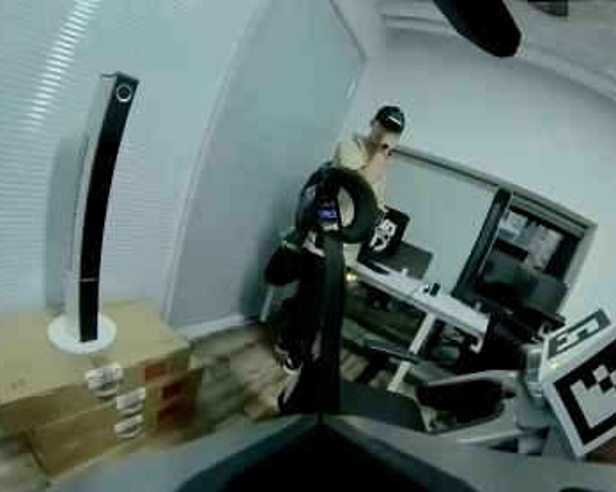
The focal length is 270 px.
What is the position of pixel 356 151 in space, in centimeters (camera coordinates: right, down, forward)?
(25.4, -51.1, 139.8)

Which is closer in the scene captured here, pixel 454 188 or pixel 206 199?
pixel 206 199

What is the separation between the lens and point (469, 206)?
199.7 cm

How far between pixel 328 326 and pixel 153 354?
0.726 metres

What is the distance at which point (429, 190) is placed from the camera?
2148 mm

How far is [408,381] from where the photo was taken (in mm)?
1892

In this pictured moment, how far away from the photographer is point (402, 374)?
5.033 feet

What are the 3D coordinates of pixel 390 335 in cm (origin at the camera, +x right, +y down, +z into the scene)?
(86.5, 93.1, 261.2)

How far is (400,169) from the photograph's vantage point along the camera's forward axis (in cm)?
225.7

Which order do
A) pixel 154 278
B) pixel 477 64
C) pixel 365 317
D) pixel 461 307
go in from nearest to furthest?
1. pixel 154 278
2. pixel 461 307
3. pixel 477 64
4. pixel 365 317

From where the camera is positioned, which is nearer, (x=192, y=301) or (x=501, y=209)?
(x=192, y=301)

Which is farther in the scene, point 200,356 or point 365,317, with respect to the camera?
point 365,317

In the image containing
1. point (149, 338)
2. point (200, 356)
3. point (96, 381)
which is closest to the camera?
point (96, 381)

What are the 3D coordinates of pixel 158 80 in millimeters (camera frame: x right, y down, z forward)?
(-589, -668, 928)

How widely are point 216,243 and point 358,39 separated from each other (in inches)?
73.51

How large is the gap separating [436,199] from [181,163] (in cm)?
190.7

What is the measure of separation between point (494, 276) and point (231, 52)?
2.064 m

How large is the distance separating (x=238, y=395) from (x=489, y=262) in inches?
72.27

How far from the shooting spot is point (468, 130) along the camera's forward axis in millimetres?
1926

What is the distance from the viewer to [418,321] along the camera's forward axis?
9.132 feet

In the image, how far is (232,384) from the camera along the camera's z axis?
4.343ft

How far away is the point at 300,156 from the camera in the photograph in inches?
73.78

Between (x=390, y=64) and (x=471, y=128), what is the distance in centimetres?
95.5
